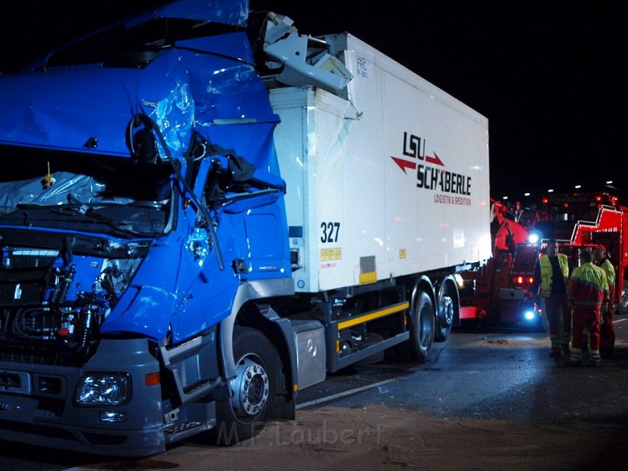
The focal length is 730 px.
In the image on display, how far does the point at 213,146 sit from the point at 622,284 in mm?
13682

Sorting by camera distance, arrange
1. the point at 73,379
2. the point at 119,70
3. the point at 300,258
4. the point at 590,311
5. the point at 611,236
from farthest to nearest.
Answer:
the point at 611,236 > the point at 590,311 > the point at 300,258 > the point at 119,70 > the point at 73,379

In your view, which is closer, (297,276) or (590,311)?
(297,276)

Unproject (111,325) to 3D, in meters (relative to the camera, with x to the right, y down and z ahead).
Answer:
(-1.29, 0.57, 4.62)

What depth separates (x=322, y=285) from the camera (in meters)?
6.98

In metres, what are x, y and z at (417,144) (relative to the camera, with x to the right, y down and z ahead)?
(1.37, -1.20, 9.68)

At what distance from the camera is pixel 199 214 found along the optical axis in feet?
17.3

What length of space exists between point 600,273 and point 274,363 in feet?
18.4

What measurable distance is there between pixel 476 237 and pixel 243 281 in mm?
7592

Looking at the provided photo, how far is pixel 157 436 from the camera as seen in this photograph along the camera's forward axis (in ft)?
15.6

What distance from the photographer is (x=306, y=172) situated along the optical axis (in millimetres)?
6828

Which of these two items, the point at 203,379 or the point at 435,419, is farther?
the point at 435,419

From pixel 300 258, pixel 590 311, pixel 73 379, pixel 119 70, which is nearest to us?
pixel 73 379

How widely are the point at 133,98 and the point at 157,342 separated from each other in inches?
71.2

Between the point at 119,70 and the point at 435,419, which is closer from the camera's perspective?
the point at 119,70

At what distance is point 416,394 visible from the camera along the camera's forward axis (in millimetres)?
8107

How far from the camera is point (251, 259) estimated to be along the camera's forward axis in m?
5.88

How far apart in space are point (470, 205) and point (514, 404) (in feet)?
16.9

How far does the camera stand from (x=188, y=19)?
5.94 m

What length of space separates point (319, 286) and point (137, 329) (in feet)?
8.55

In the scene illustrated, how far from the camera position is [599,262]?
38.7ft

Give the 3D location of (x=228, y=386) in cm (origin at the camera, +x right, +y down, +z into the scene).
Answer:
(-64, 113, 543)

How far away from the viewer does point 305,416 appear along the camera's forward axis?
6.98 meters
